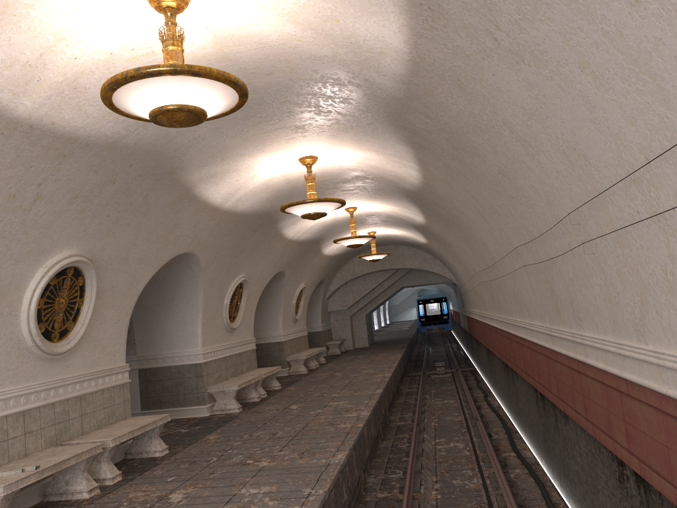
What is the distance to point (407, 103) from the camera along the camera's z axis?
5658 mm

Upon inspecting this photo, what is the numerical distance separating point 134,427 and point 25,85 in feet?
14.1

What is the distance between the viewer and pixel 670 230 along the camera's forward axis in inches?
113

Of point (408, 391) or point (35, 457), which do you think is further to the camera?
point (408, 391)

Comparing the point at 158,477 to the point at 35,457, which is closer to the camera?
the point at 35,457

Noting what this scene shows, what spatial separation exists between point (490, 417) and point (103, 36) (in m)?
11.2

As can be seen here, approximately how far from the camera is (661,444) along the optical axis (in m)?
3.59

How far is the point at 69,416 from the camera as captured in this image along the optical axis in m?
6.84

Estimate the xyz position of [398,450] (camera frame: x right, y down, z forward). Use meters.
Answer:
(1.12, 3.64, 10.84)

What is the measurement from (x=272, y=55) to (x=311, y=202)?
331 centimetres

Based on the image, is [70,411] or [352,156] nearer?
[70,411]

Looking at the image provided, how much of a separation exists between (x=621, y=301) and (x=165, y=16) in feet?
12.2

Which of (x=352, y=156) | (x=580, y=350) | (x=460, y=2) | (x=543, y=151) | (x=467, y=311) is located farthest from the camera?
(x=467, y=311)

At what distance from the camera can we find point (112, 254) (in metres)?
7.44

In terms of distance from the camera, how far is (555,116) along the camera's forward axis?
3512 mm

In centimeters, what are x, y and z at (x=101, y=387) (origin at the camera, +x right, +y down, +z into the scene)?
(-304, 171, 753)

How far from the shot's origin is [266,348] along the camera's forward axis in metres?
16.8

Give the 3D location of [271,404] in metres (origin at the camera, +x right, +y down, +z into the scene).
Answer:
(-1.30, 2.92, 11.37)

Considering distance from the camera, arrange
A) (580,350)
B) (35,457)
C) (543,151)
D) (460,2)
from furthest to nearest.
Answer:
(35,457) → (580,350) → (543,151) → (460,2)

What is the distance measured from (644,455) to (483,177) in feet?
10.6

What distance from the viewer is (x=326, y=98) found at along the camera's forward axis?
6.33 meters

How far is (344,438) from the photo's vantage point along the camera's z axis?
7.65 m

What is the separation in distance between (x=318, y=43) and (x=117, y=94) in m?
1.79
